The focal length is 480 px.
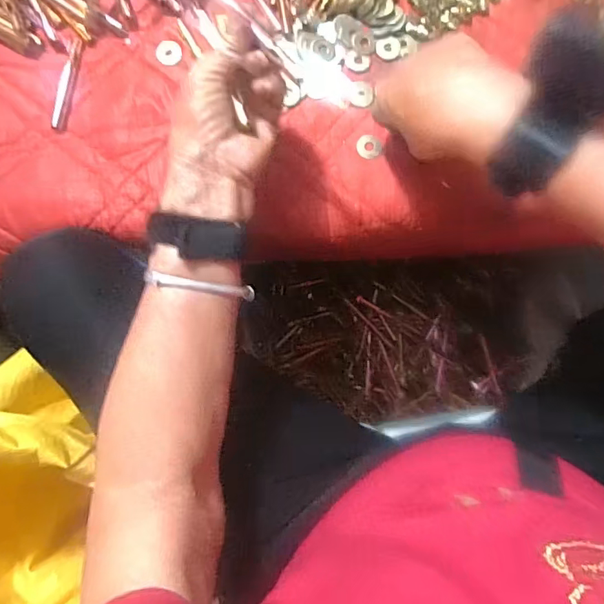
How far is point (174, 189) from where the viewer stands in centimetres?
31.2

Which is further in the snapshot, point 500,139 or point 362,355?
point 362,355

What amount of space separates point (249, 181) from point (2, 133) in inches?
10.54

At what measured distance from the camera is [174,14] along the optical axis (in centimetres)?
43.3

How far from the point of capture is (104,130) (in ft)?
1.426

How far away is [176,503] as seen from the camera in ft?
0.971

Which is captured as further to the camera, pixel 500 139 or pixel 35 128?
pixel 35 128

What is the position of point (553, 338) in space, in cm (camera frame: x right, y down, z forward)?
(41.9, 5.4, 79.3)

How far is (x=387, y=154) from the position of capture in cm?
41.8

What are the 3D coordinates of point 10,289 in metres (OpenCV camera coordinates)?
(-0.232, -0.014, 0.397)

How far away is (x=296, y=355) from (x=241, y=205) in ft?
1.580

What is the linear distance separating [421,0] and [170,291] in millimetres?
354

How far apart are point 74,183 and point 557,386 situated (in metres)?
0.695

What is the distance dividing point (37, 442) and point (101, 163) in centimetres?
25.1

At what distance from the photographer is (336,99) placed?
424 millimetres

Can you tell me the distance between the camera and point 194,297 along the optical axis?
0.311 metres

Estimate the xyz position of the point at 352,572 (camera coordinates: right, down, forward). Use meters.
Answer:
(0.031, 0.157, 0.299)

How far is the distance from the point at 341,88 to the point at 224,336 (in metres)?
0.253

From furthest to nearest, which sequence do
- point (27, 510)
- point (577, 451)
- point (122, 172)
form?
point (577, 451) > point (27, 510) > point (122, 172)

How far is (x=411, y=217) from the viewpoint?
417 millimetres

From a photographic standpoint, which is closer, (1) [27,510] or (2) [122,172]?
(2) [122,172]

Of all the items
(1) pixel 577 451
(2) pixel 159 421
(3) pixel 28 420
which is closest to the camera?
(2) pixel 159 421

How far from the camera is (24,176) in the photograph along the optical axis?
43.0 cm
